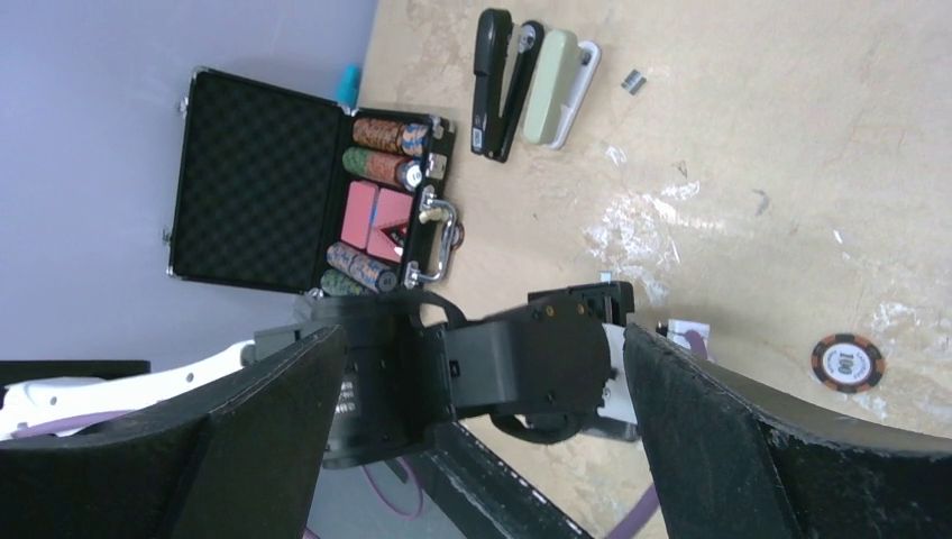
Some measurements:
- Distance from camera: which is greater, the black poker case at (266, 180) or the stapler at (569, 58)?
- The black poker case
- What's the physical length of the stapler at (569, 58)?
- Roughly 0.100 meters
